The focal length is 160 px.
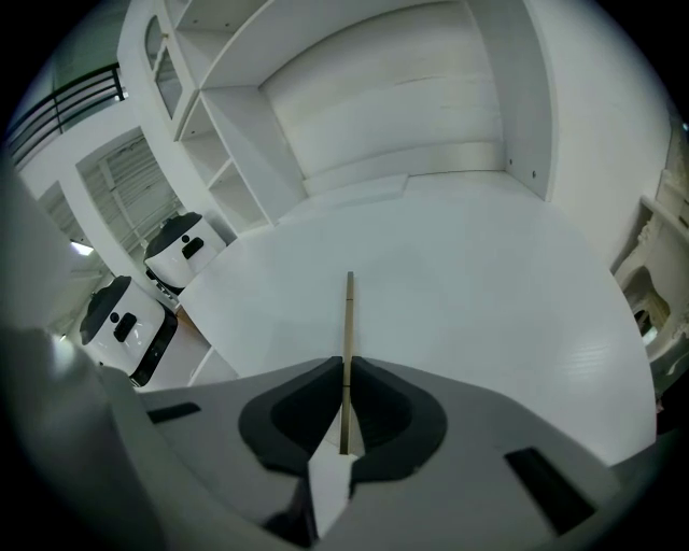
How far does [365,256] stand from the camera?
8.20 inches

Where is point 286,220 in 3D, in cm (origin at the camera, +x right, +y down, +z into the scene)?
(-19.3, -18.1, 49.2)

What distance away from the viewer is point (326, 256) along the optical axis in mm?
240

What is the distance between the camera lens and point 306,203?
0.552 meters

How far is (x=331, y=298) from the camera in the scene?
173 mm

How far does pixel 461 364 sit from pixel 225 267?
0.542m

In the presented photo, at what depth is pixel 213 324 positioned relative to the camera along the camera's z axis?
8.65 inches

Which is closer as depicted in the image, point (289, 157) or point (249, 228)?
point (289, 157)

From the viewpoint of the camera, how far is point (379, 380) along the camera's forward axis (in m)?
0.076

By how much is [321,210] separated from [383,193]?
0.175m

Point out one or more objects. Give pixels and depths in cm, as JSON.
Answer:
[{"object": "thin tan stick", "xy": [348, 318], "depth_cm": 14.4}]

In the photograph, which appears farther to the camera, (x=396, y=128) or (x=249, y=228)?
(x=249, y=228)

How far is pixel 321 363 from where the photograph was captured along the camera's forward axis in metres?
0.098

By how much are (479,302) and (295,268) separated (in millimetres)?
236

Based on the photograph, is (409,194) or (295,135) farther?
(295,135)

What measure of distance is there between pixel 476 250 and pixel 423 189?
0.242 m

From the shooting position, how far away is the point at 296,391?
2.40 inches

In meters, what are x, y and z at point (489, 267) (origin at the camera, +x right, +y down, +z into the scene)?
(0.142, -0.008, 0.131)
